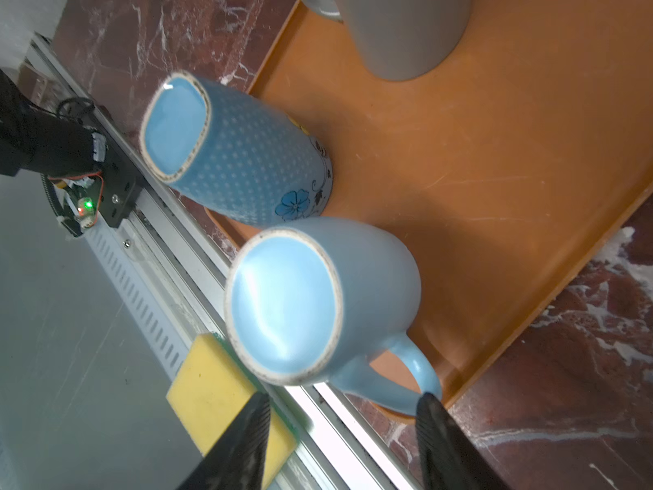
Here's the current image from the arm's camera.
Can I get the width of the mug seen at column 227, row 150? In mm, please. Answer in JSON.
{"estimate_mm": 65}
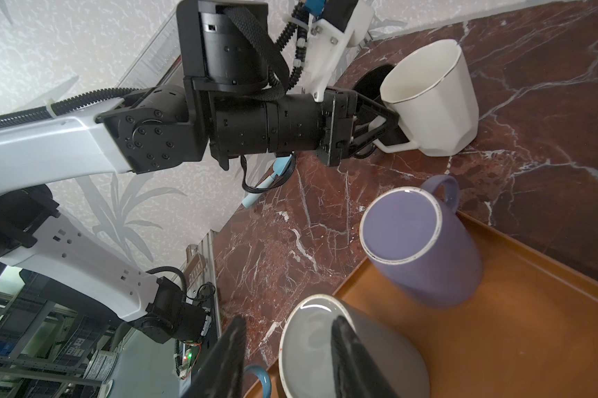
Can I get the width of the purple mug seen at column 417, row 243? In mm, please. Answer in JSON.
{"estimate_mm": 86}
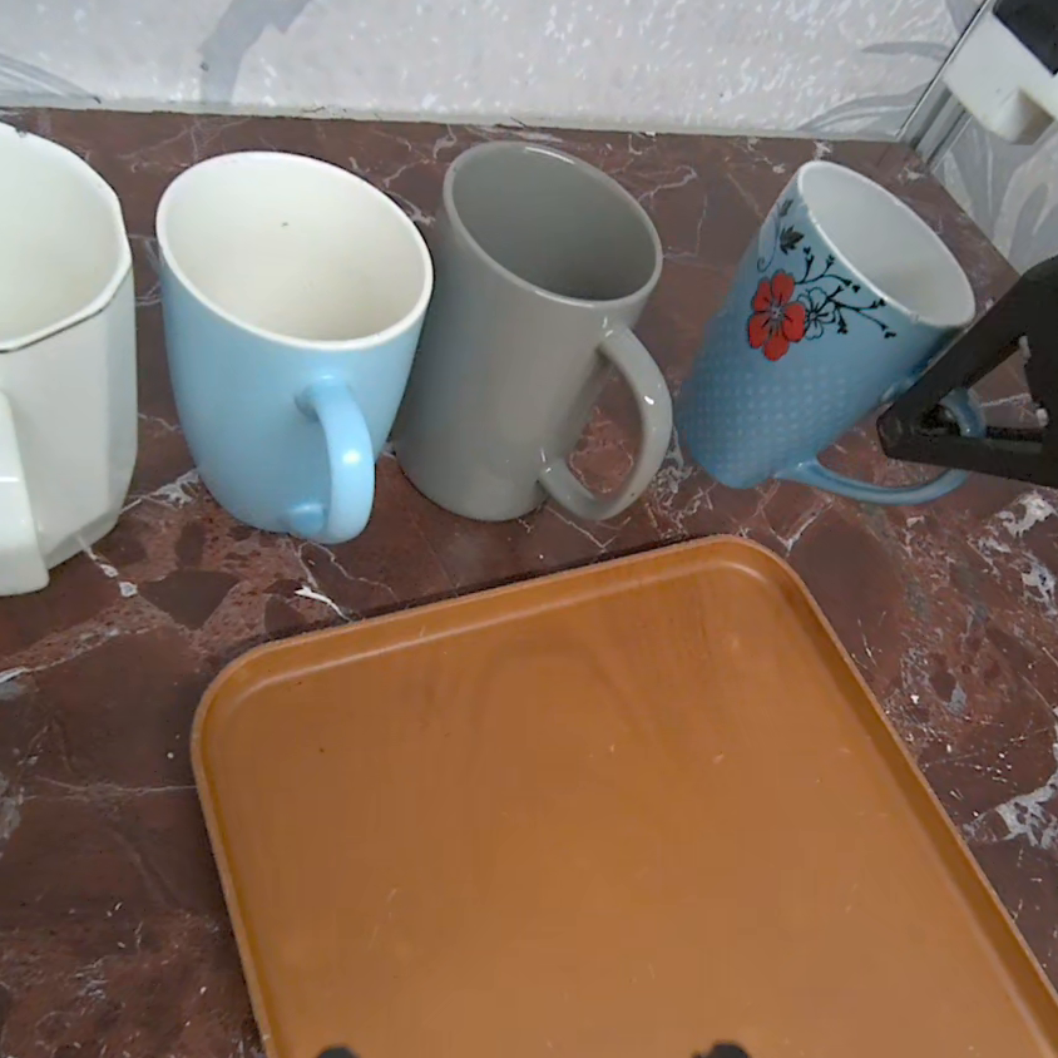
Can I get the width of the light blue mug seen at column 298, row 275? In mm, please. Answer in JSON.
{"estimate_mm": 73}
